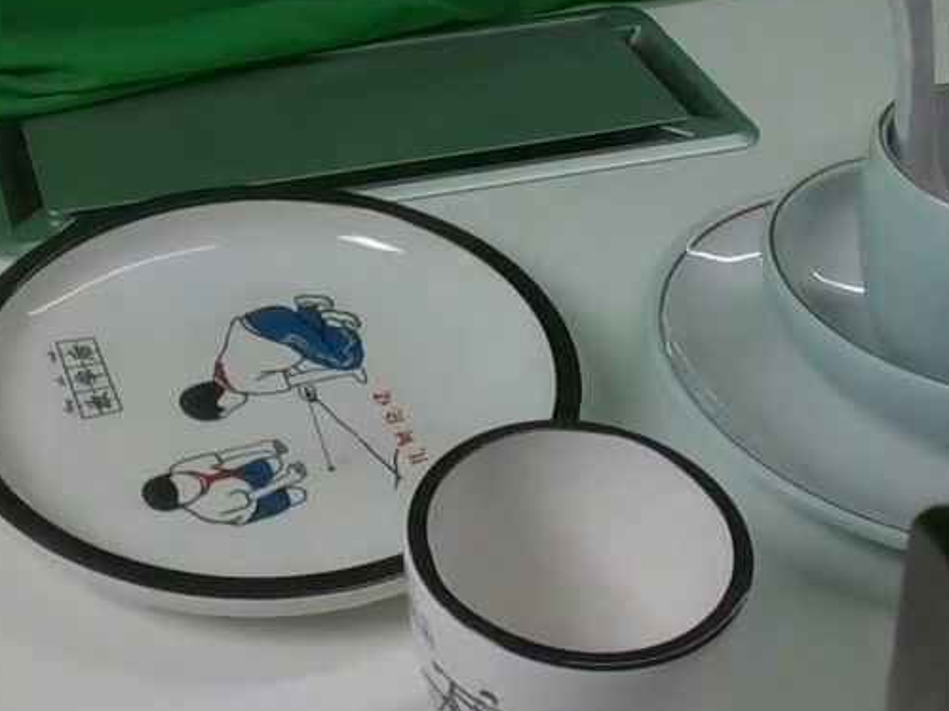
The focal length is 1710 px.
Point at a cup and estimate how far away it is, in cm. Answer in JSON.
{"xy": [573, 552], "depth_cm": 42.5}
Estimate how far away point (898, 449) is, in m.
0.510
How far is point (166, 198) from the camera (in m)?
0.583
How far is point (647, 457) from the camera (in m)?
0.410
